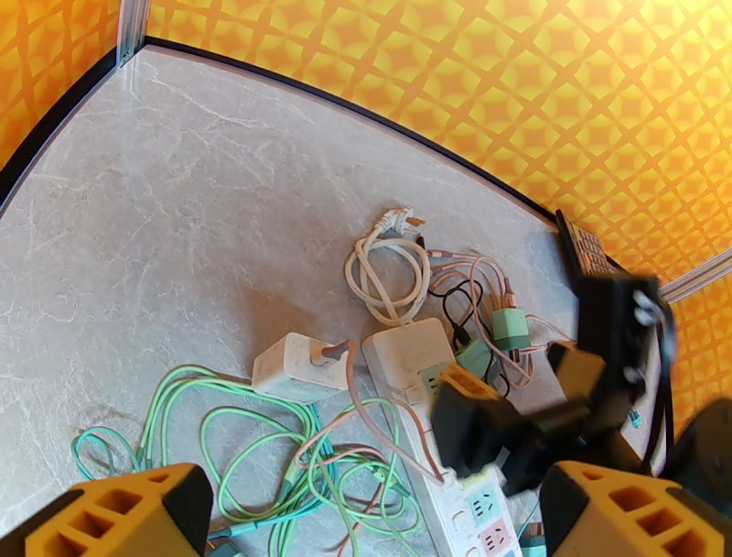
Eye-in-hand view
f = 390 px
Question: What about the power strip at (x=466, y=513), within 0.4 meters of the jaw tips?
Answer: Yes

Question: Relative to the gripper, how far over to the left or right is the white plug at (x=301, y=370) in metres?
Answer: Left: 0.046 meters

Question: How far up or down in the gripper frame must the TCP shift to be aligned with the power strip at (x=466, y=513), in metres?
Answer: Down: 0.227 meters

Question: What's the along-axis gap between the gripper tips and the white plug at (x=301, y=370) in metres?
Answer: 0.138 meters

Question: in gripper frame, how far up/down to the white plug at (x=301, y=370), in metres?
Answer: Down: 0.073 meters

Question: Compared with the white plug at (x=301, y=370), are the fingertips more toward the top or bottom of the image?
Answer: Bottom

